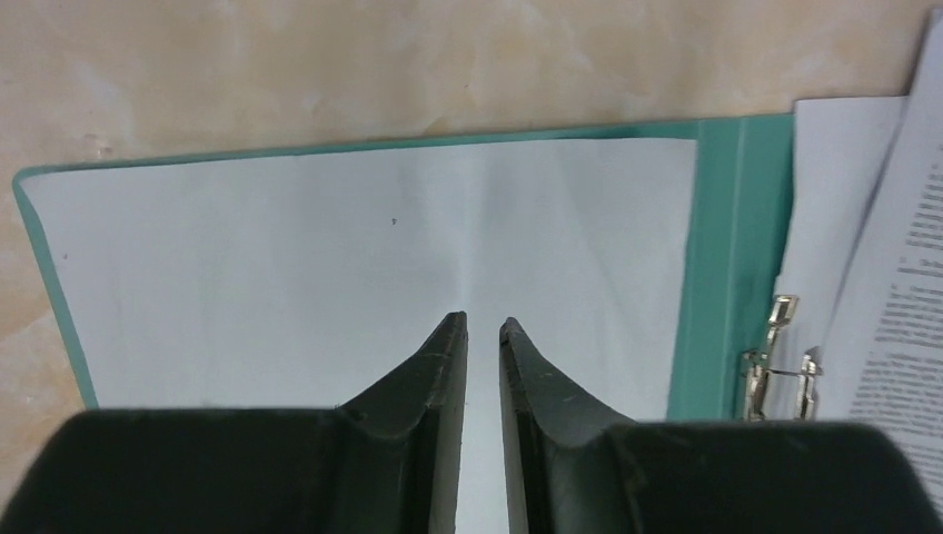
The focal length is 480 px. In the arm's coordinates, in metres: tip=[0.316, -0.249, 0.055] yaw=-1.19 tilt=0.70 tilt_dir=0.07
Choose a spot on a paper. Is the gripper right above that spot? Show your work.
Paper: at (264, 275)
Spot straight below the gripper: (455, 298)
Error right in the image ~ -0.067 m
Error up in the image ~ 0.012 m
Image right, in the arm's axes = (cos(yaw), sin(yaw)) = (cos(-1.19), sin(-1.19)) = (0.372, -0.928)
Image up, in the arm's axes = (-sin(yaw), cos(yaw)) = (0.928, 0.372)
Move = error right * image right + error up * image up = -0.067 * (0.372, -0.928) + 0.012 * (0.928, 0.372) = (-0.014, 0.067) m
Goal = tip + move = (0.316, -0.249) + (-0.014, 0.067) = (0.302, -0.182) m
Length of the move = sqrt((-0.014)**2 + 0.067**2) = 0.068 m
Lined up (within 0.02 m)? 0.068 >= 0.02, so no
